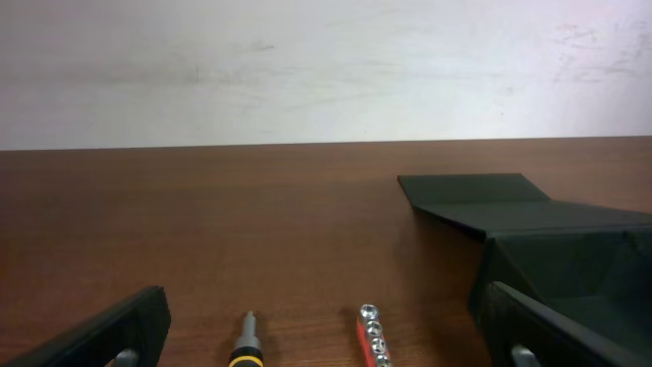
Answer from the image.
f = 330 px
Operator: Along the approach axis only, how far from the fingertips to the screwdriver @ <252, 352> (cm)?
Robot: 9cm from the fingertips.
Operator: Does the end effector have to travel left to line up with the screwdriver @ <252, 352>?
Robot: Yes
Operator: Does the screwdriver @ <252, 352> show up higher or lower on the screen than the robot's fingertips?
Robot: The screwdriver @ <252, 352> is lower in the photo.
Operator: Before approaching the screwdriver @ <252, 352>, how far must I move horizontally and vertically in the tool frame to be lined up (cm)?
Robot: It's 5cm to the left and 14cm down in the gripper's frame.
